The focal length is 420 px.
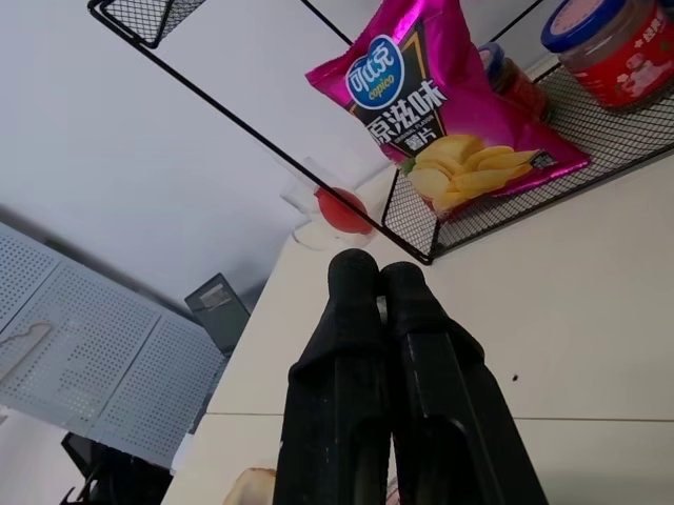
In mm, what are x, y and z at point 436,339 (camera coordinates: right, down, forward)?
(18, 15, 69)

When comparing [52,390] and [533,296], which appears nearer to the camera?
[533,296]

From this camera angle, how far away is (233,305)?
3.605ft

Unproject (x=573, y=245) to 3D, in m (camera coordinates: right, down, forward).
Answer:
(0.165, -0.004, 0.279)

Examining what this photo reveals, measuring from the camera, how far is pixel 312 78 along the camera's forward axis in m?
0.366

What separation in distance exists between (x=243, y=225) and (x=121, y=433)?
910 millimetres

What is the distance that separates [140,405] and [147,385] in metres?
0.068

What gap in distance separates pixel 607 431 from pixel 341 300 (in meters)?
0.195

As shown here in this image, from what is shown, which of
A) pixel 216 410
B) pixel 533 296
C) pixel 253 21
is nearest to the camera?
pixel 533 296

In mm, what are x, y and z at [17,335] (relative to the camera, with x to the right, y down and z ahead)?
(-970, 259, 1267)

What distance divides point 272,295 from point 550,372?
22.70 inches

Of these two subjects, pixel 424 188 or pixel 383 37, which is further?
pixel 424 188

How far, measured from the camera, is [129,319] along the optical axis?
1.474m

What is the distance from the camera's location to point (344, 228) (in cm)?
54.3

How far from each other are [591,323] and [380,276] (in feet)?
0.656

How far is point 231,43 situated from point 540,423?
58.8 cm

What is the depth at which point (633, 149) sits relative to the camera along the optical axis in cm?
27.8

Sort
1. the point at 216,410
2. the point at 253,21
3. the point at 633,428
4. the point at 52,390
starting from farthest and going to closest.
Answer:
the point at 52,390, the point at 216,410, the point at 253,21, the point at 633,428

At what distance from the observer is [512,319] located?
0.939 ft

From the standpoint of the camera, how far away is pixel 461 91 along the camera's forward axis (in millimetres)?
290

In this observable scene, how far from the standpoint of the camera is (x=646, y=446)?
0.184 metres

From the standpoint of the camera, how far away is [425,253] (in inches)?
16.69

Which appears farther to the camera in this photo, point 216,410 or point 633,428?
point 216,410
